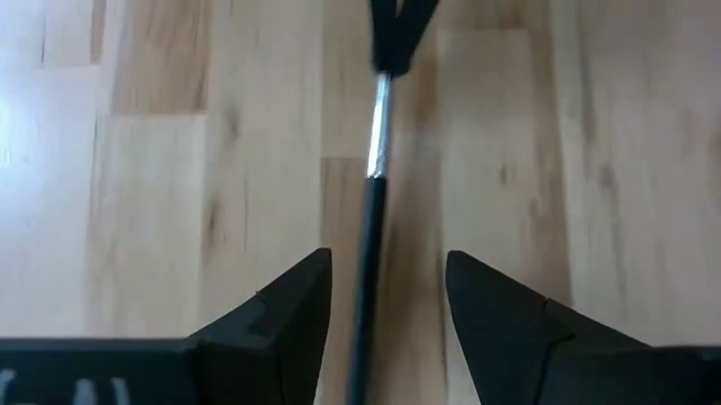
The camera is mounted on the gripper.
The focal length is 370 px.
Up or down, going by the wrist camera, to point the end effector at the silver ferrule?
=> Up
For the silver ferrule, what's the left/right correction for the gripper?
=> Left: 0.2 inches
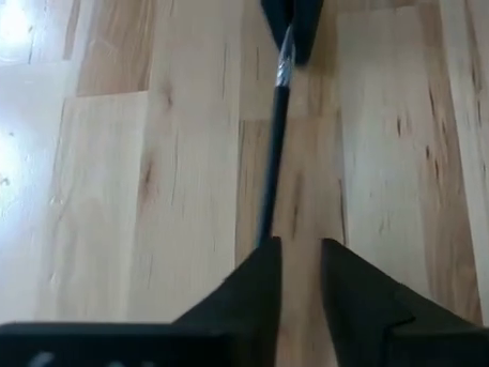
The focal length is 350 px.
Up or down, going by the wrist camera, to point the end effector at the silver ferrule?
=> Up
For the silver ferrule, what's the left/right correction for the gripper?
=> Left: 0.2 inches
